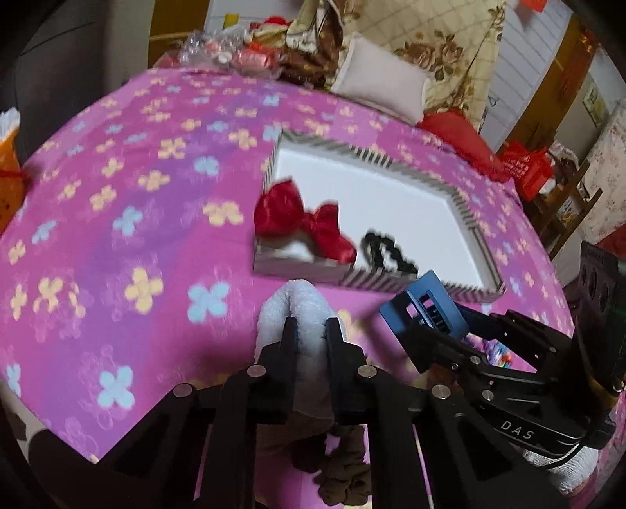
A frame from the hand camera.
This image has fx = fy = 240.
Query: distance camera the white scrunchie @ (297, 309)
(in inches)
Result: 5.1
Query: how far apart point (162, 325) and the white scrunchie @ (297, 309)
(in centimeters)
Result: 11.9
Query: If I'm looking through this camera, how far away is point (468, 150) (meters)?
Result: 0.673
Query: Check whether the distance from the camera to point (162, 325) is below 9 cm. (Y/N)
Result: N
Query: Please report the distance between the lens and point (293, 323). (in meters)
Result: 0.117
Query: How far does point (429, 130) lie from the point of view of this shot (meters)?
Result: 0.748
